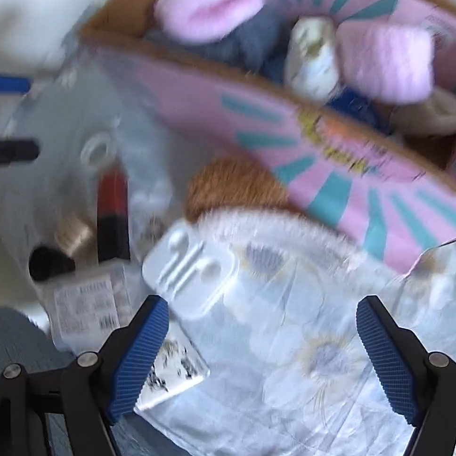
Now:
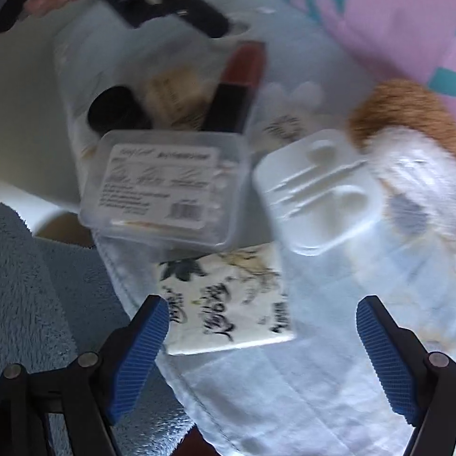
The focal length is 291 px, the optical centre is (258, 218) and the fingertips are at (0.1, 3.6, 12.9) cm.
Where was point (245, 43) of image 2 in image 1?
[105, 170]
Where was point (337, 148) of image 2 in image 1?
[187, 235]
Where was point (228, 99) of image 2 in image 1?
[106, 229]
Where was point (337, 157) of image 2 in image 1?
[189, 241]
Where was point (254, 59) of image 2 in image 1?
[114, 185]
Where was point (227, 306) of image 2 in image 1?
[157, 370]
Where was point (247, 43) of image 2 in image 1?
[106, 170]
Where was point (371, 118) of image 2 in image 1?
[192, 210]
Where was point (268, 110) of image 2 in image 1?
[138, 220]
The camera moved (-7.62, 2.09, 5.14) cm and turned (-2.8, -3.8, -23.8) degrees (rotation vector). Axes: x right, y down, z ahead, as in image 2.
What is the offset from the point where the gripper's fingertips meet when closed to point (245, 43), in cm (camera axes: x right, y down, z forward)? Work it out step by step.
Same point in image 1: (105, 170)
Lens distortion: too large to triangulate
Depth ≈ 17.6 cm
Right of the camera ≈ -0.9 cm
Down from the camera ≈ -12.2 cm
From the fingertips = (right, down, depth) - fingertips = (-0.9, -12.2, 17.6) - (0.1, 3.6, 12.9) = (-1.0, -15.8, 4.7) cm
If I closed now, would that point be between the fingertips? no
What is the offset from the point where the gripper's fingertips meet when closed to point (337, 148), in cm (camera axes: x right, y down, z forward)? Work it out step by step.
Same point in image 1: (187, 235)
Lens distortion: small
With the camera's turn undone = (187, 235) rotated by (2.8, 3.8, 23.8) degrees = (209, 195)
Disparity in x = 209 - 337 = -128 px
Pixels from centre = 209 - 258 = -49 px
Depth = (focal length * move right - pixels from centre * move ahead) / disparity = (291 * (-7.62) - (-49) * 5.14) / (-128) = (-2217.42 - (-251.86)) / (-128) = -1965.56 / (-128) = 15.4 cm
Right of the camera ≈ 4.4 cm
Down from the camera ≈ -3.9 cm
From the fingertips = (right, down, depth) - fingertips = (4.4, -3.9, 15.4) - (0.1, 3.6, 12.9) = (4.3, -7.5, 2.5) cm
If I closed now, would that point be between the fingertips? no
